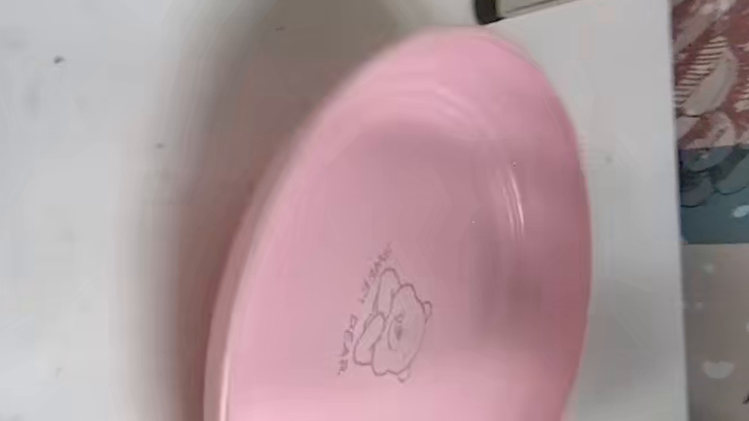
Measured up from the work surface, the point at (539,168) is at 32 mm.
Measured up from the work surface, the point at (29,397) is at 0 mm.
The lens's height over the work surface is 165 mm.
